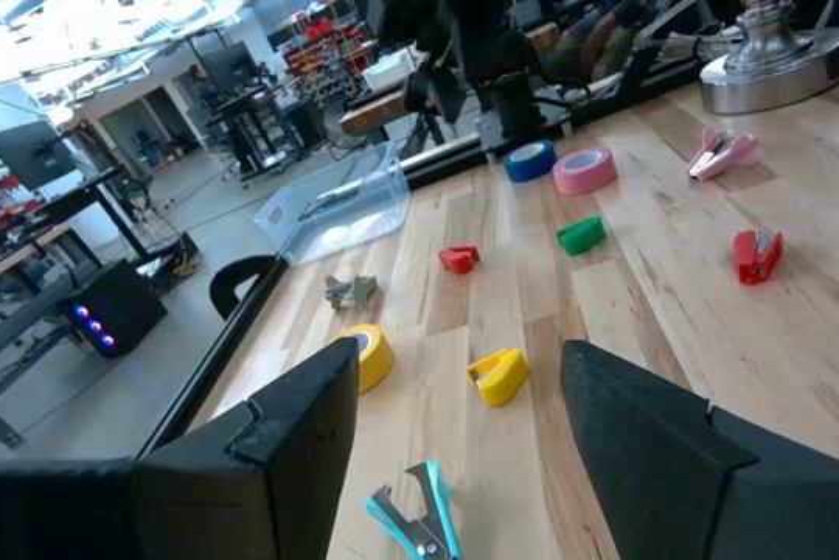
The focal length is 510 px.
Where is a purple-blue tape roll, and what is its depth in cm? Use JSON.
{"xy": [529, 162], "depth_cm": 59.8}
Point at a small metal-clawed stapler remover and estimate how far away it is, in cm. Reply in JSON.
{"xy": [424, 535], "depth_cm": 25.3}
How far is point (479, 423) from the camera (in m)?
0.319
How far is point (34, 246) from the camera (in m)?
3.233
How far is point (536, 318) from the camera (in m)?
0.383
